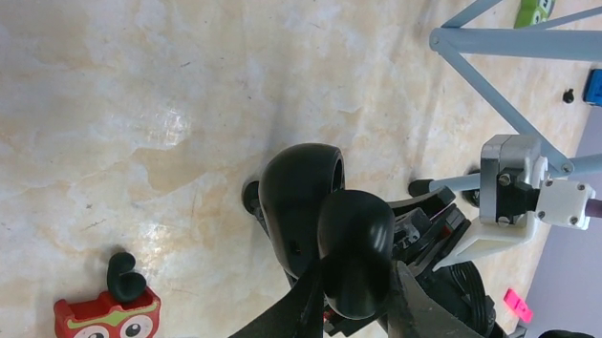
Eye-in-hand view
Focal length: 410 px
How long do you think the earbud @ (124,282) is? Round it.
1 inch
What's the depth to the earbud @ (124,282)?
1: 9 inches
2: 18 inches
1
